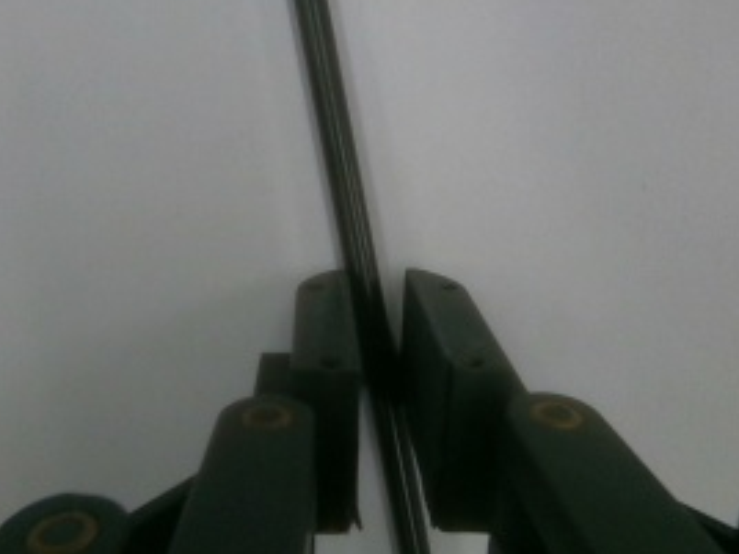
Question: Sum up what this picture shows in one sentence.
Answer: It shows a slim dark rod passing between my black gripper fingers over a plain, light grey background.

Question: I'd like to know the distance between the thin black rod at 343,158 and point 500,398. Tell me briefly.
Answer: About 5.2 centimetres.

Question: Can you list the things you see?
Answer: A dark rod, two gripper fingers, a pale surface.

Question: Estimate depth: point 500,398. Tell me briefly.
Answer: I'd say 7.3 centimetres.

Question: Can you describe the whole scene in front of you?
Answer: A long, thin, dark rod runs from the top of the view to the bottom, leaning slightly, against a plain pale grey surface. My two dark gripper fingers reach in from the bottom, one on each side of the rod. Nothing else stands out on the surface.

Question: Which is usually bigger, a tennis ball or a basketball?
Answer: A basketball.

